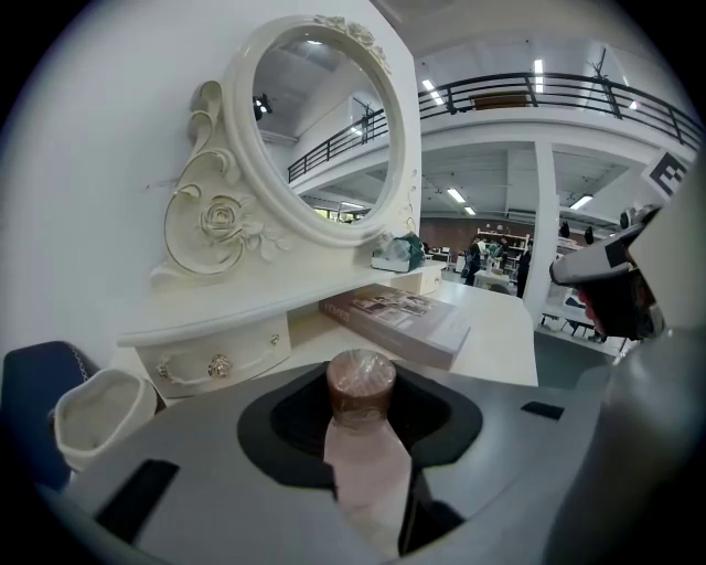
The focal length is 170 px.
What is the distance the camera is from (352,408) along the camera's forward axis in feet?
0.245

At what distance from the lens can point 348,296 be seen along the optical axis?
0.337 meters

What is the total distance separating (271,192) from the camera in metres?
0.227

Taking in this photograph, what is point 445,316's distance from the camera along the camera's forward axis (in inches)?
10.12

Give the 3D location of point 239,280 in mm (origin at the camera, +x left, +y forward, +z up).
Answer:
(177, 230, 1)

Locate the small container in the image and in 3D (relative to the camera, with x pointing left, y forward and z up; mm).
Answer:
(362,395), at (-4, 72, -56)

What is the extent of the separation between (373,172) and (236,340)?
373.3cm

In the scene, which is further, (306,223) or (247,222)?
(306,223)

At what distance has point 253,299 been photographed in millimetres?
169

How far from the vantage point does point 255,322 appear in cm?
15.7

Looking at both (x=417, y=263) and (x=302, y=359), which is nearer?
(x=302, y=359)

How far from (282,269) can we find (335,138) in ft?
14.856

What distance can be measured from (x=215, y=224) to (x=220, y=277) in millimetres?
77

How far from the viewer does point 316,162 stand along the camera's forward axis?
381.9 cm

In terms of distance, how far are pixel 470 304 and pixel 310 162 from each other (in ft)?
16.717

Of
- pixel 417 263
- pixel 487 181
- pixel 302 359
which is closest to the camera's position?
pixel 302 359

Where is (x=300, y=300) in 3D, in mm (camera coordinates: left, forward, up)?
(60, 183, -22)

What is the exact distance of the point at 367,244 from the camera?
1.333ft
